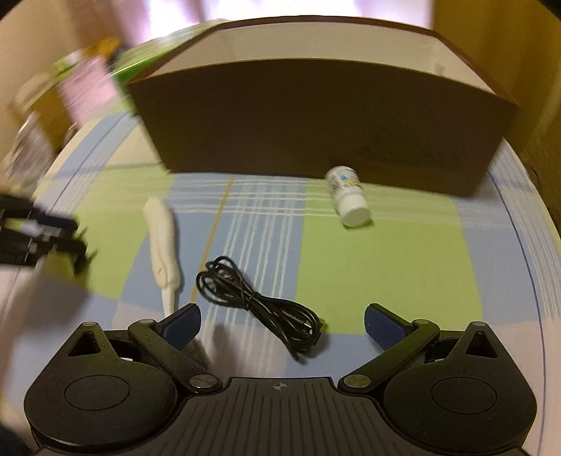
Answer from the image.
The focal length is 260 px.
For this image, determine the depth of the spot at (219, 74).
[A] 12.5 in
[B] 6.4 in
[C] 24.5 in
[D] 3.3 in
B
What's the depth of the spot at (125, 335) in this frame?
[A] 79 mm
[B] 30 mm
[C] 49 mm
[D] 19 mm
A
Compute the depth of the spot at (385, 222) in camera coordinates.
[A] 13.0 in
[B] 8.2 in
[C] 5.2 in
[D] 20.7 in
B
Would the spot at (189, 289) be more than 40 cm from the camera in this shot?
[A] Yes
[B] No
B
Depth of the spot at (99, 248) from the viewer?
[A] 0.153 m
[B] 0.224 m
B
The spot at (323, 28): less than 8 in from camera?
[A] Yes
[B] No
B
